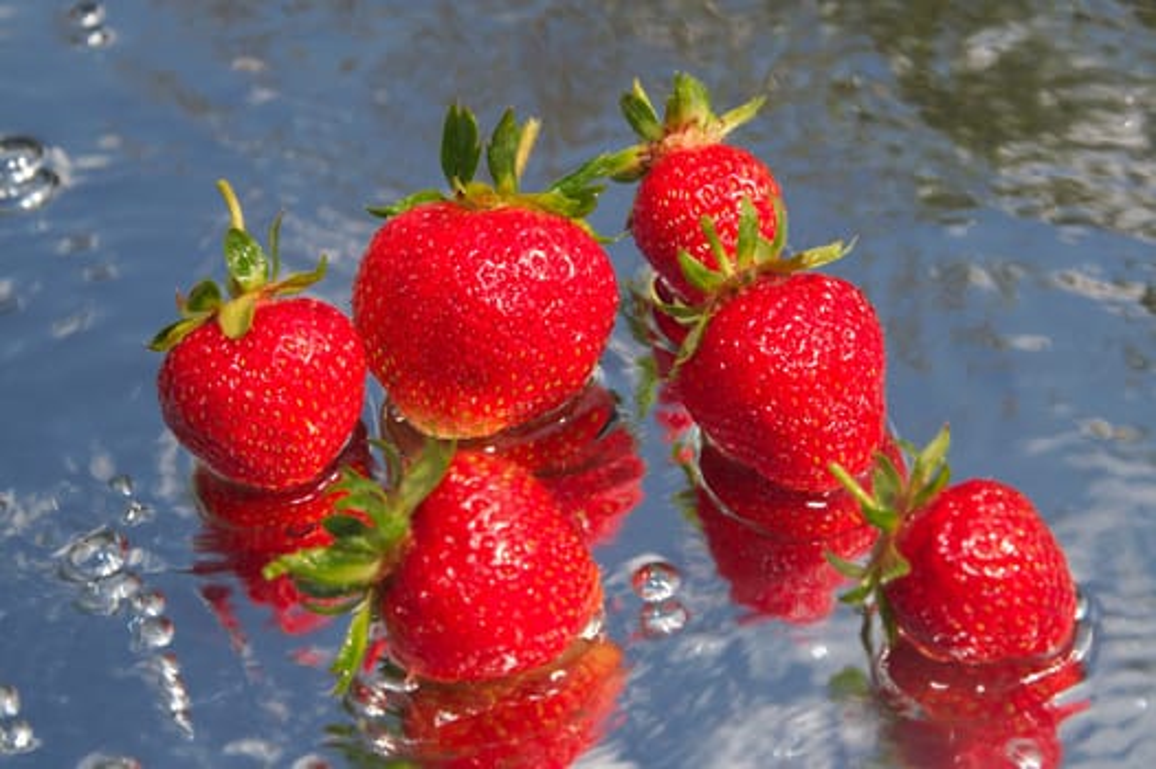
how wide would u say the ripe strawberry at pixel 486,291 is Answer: 1.5 inches.
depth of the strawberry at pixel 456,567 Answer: 16.1 inches.
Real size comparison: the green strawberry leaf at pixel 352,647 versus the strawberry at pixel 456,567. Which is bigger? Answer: The strawberry.
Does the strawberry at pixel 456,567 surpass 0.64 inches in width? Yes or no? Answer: Yes.
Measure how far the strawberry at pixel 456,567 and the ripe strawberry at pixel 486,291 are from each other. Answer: 2.2 inches.
